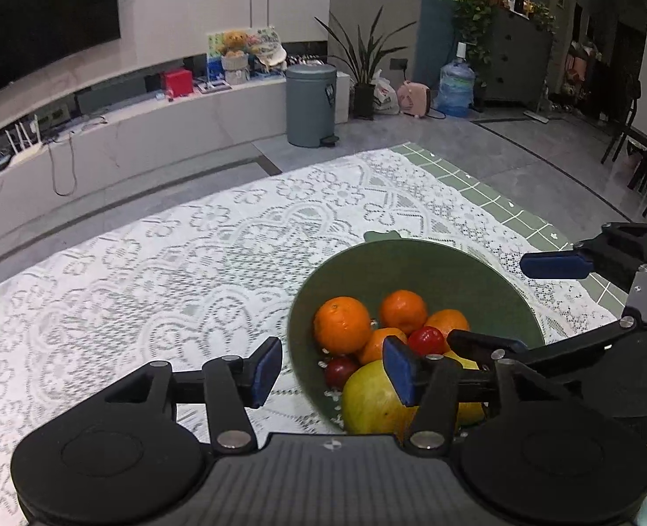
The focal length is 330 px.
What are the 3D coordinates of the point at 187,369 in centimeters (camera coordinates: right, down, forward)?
(-12.8, 9.9, 27.9)

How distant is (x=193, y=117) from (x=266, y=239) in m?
1.322

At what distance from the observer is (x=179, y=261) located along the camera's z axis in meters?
0.387

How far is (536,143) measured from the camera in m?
1.983

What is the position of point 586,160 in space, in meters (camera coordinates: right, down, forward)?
(2.118, -0.840, 1.931)

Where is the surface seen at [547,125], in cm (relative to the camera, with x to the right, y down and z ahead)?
(217.0, -134.4, 245.1)

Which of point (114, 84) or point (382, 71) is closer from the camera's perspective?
point (114, 84)

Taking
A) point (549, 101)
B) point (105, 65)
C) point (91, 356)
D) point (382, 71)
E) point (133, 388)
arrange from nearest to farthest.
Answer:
point (133, 388)
point (91, 356)
point (105, 65)
point (382, 71)
point (549, 101)

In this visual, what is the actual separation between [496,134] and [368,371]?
2.370m

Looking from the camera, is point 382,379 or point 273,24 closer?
point 382,379

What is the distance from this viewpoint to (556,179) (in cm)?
156.8

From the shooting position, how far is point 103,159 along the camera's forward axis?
4.142ft

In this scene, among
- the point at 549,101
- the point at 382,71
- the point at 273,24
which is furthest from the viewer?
the point at 549,101

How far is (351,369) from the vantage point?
26.1 centimetres

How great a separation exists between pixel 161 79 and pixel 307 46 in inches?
35.08

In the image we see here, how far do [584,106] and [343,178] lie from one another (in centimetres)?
504.5

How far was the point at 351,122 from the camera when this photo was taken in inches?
75.12

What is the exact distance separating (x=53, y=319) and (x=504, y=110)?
337.9cm

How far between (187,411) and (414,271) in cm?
24.5

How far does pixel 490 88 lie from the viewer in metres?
2.228

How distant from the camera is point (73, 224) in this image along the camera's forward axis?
3.782 feet

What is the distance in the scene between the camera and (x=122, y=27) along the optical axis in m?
1.081
